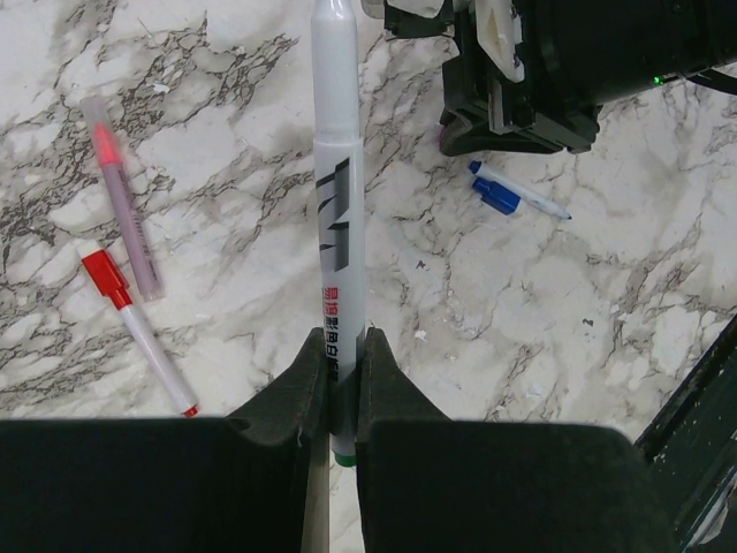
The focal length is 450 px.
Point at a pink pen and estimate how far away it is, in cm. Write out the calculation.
Location: (93, 106)
Edges: (90, 97), (154, 298)
Apparent size = √((154 − 90)² + (298 − 97)²) = 211 px
Physical size ≈ 12.1 cm
Depth = focal length × physical size / apparent size = 450 × 12.1 / 211 = 25.8 cm
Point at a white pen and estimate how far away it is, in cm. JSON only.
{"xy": [479, 169], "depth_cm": 31.0}
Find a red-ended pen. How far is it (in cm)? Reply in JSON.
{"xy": [111, 282], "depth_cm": 24.7}
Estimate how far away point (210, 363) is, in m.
0.267
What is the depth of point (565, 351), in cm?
32.6
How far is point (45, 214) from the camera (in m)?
0.251
